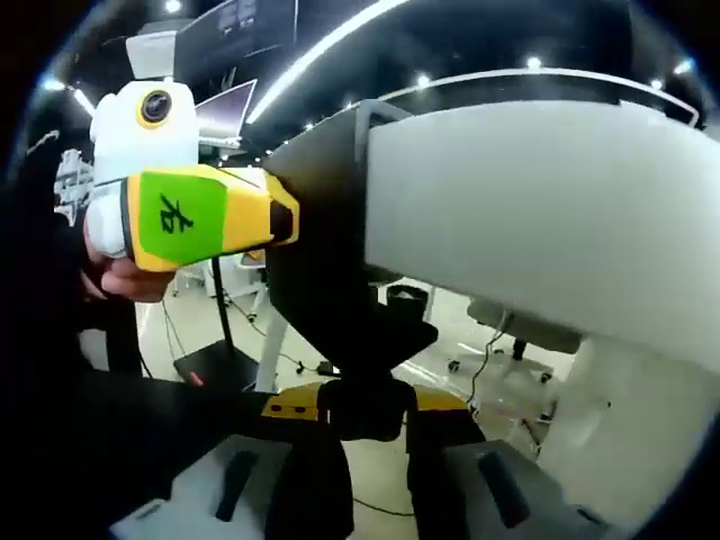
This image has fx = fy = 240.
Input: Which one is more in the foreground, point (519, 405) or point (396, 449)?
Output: Point (396, 449) is closer.
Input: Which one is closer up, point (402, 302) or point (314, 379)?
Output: Point (314, 379), by the look of it.
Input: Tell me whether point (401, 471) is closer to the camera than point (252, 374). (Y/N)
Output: Y.
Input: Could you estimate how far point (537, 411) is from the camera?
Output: I'd estimate 72.8 cm.
